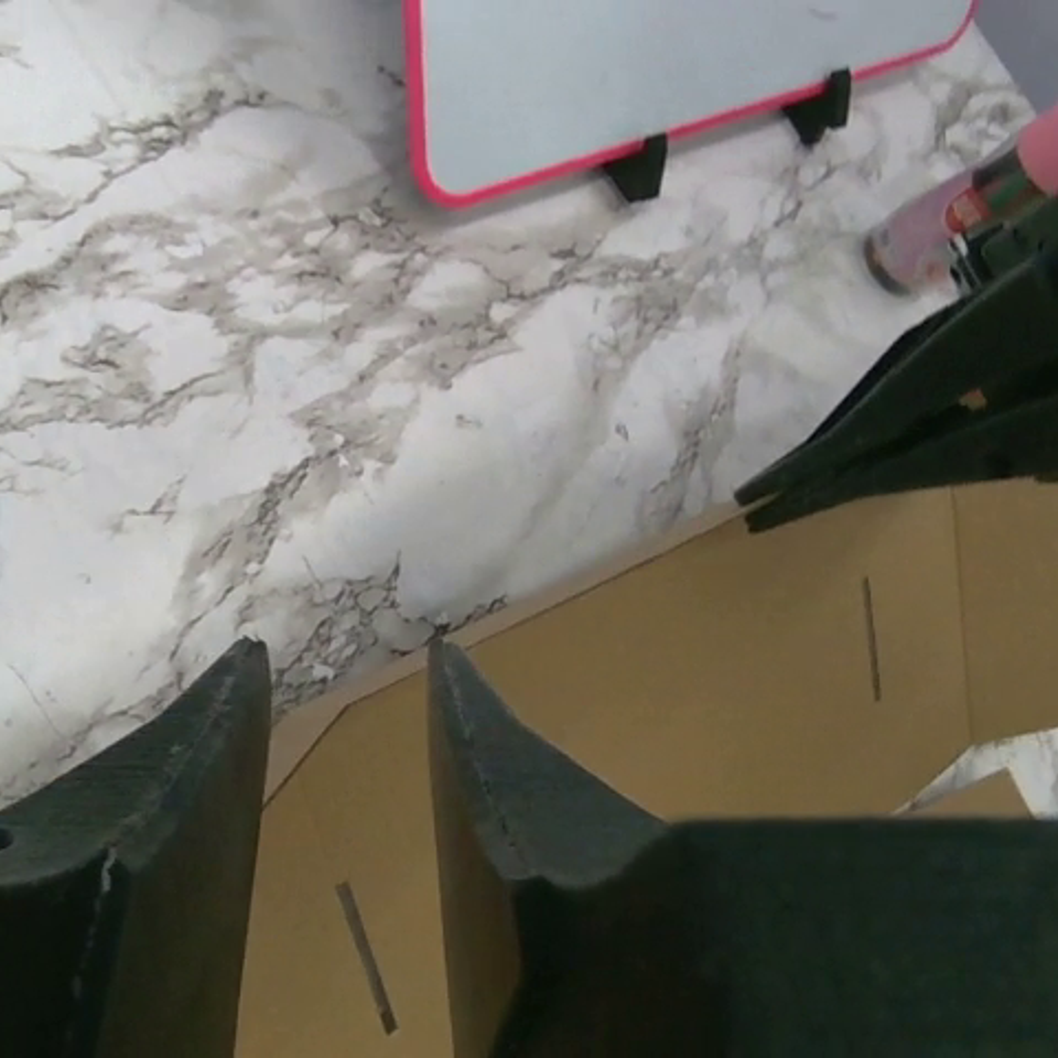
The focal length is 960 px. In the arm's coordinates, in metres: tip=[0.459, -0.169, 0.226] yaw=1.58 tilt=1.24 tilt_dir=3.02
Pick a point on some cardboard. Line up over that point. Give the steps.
Cardboard: pixel (763, 673)
Going straight down, the gripper lands at: (163, 783)
Offset right in the picture ≈ 0.218 m
Offset up in the picture ≈ 0.042 m
Picture right, in the arm's axes = (cos(yaw), sin(yaw)) = (cos(1.58), sin(1.58)) = (-0.009, 1.000)
Picture up, in the arm's axes = (-sin(yaw), cos(yaw)) = (-1.000, -0.009)
Move = offset right * picture right + offset up * picture up = 0.218 * (-0.009, 1.000) + 0.042 * (-1.000, -0.009) = (-0.044, 0.218) m
Target = tip + move = (0.459, -0.169) + (-0.044, 0.218) = (0.415, 0.049) m
Length of the move = sqrt((-0.044)^2 + 0.218^2) = 0.222 m
Lined up before the move (within 0.02 m)? 0.222 >= 0.02, so no
